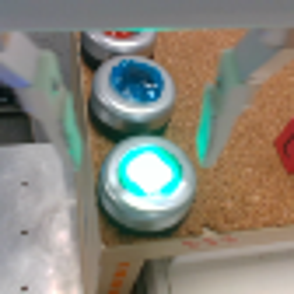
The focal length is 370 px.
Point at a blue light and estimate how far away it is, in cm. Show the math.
Location: (131, 89)
Edges: (92, 98), (173, 98)
Apparent size = 173 - 92 = 81 px
True size: about 6.2 cm
Distance from the camera = focal length * true size / apparent size = 370 * 6.2 / 81 = 28.3 cm
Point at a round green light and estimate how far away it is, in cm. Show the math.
Location: (145, 176)
Edges: (99, 185), (194, 185)
Apparent size = 194 - 99 = 95 px
True size: about 6.3 cm
Distance from the camera = focal length * true size / apparent size = 370 * 6.3 / 95 = 24.5 cm
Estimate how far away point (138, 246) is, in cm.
26.6
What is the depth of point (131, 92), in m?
0.28
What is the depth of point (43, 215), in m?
0.72
